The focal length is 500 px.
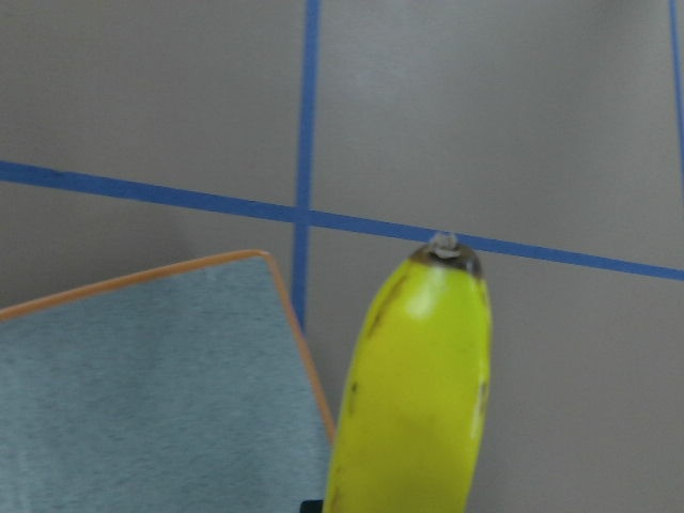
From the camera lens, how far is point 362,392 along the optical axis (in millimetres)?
129

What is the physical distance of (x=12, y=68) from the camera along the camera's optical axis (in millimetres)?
255

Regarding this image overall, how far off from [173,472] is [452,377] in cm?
15.5

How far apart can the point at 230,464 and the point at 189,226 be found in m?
0.132

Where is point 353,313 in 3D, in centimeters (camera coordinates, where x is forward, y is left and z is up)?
(32.3, -0.7, -3.6)

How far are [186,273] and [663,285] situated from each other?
1.438 feet

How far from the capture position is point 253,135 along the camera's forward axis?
0.307 metres

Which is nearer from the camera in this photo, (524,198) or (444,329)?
(444,329)

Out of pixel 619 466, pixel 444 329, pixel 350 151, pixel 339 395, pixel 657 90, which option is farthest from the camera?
pixel 657 90

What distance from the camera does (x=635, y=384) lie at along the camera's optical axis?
43.0cm

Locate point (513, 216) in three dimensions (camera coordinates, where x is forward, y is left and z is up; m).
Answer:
(0.390, -0.135, 0.033)

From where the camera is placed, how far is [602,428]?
0.409 m

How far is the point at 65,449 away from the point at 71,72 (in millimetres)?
193

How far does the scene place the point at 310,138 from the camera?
0.323 meters

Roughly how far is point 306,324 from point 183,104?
0.150 metres

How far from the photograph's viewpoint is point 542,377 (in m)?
0.386

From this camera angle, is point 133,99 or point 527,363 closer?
point 133,99

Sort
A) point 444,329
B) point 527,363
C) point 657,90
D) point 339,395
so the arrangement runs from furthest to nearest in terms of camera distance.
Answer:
point 657,90, point 527,363, point 339,395, point 444,329

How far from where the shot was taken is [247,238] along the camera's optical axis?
0.299 meters

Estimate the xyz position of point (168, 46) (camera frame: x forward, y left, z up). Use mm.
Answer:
(290, 102, 124)

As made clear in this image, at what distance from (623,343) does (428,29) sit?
310 millimetres

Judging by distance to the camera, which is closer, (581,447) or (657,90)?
(581,447)

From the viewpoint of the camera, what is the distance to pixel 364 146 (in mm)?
339
